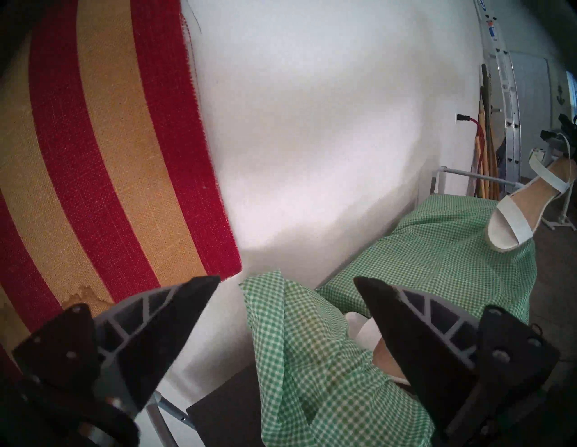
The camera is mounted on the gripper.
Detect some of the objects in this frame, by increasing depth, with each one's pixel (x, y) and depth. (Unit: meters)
red striped fabric: [161, 54], 0.163 m
green checkered cloth: [318, 388], 0.178 m
white sandal: [365, 332], 0.305 m

